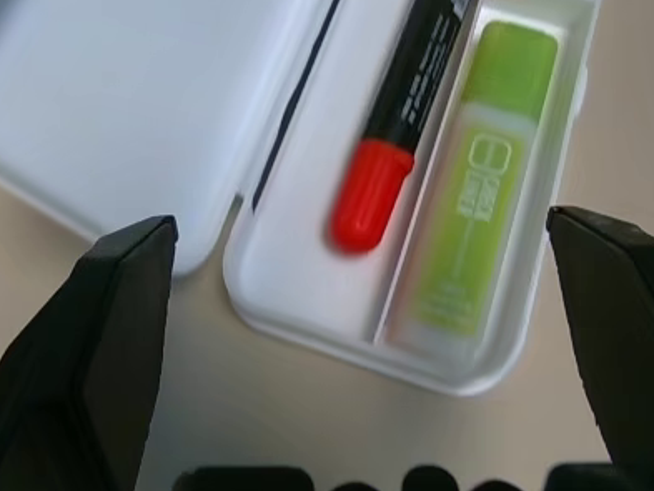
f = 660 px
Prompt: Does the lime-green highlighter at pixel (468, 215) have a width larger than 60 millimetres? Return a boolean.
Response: false

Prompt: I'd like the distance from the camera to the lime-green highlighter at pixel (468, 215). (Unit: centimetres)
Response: 19.0 centimetres

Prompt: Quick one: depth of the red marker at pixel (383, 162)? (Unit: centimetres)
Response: 19.4 centimetres

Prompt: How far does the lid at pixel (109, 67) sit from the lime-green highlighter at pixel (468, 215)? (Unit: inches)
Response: 4.1 inches

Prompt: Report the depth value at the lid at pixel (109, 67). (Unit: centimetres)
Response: 15.6 centimetres

